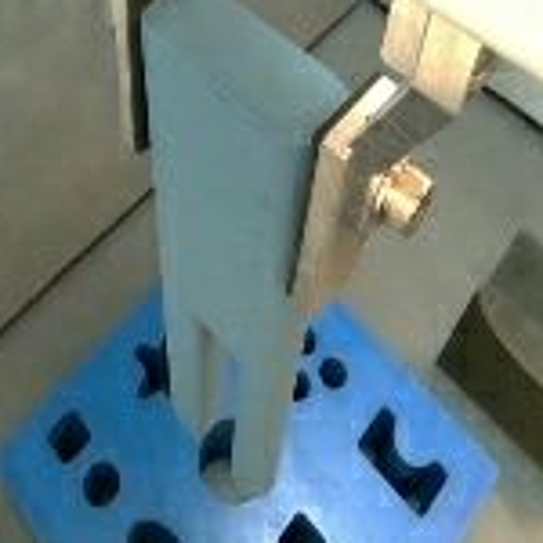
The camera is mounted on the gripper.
Operator: Distance of the surface at (233,92) relative to the surface at (146,157), in millimeters? Roughly is fine. Digits only.
Robot: 388
Operator: Camera distance of the surface at (497,276), in millimeters? Roughly is fine. Digits only.
Robot: 429
Operator: Estimate depth: the surface at (135,99). Use millimeters. Roughly is fine. Digits only.
Robot: 153
Operator: Is it more than 300 millimeters from the camera to the surface at (247,121)? Answer yes or no.
Robot: No
